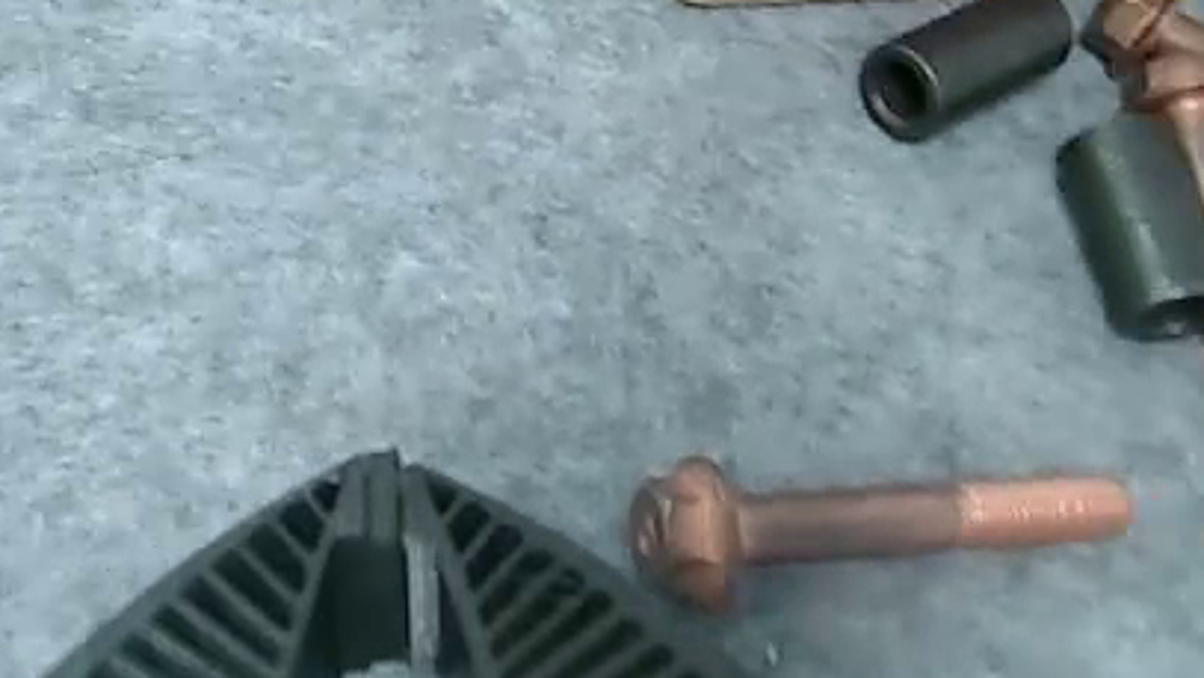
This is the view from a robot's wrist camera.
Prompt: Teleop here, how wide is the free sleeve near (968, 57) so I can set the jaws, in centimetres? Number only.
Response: 1.7

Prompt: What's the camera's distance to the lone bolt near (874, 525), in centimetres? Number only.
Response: 18.5

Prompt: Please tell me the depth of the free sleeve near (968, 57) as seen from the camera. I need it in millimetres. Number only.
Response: 225

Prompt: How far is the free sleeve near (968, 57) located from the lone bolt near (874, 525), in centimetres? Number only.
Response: 8.6

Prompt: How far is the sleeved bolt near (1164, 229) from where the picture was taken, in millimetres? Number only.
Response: 212

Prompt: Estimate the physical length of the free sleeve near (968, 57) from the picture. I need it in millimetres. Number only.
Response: 39

